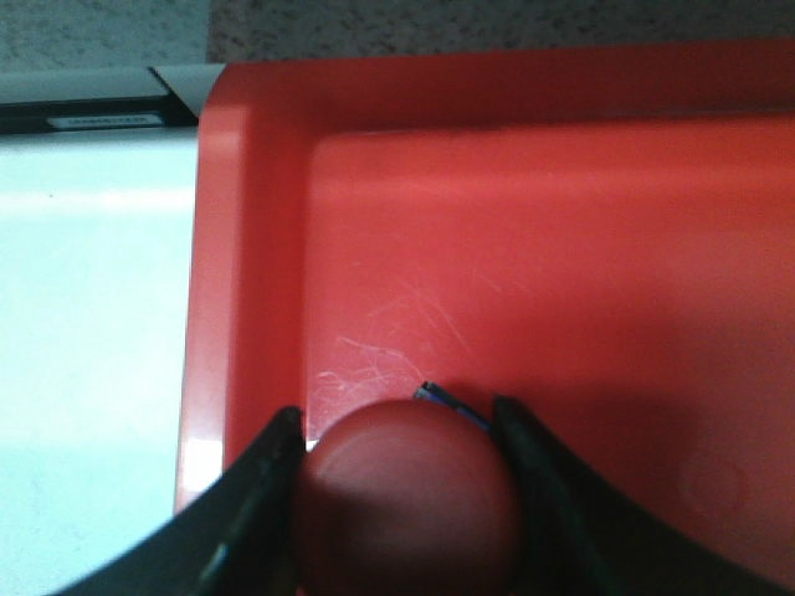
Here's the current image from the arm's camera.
Checking alignment with the red tray at pixel (595, 236): does the arm go left or right?
Answer: right
I need the distance between the fingertips and the red button at pixel (410, 498). Answer in cm.
Answer: 2.7 cm
Vertically, in the tool's frame, how far is it from the tool tip's line to the red tray at pixel (595, 236) in cm?
Answer: up by 1.9 cm
